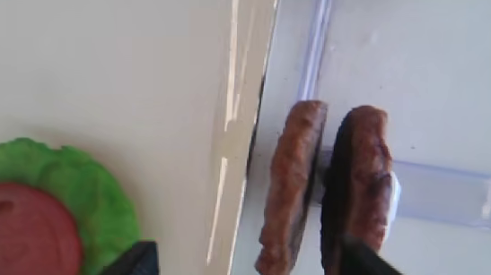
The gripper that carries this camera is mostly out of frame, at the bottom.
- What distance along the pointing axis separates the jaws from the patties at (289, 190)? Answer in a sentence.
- The fingertips would draw level with the patties at (289, 190) after a forward move of 0.058 meters.
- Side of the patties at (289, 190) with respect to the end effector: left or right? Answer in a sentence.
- In the photo, the patties at (289, 190) is found to the right of the gripper.
